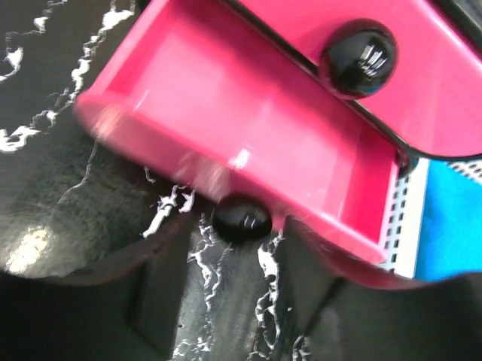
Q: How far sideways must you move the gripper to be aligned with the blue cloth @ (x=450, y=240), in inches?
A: My estimate is 6.1 inches right.
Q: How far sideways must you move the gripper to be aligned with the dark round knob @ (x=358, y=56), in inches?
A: My estimate is 1.8 inches right.
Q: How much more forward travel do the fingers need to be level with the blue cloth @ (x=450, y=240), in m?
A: Something like 0.026 meters.
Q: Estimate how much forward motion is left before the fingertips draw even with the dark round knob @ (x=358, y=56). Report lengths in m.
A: Still 0.027 meters.
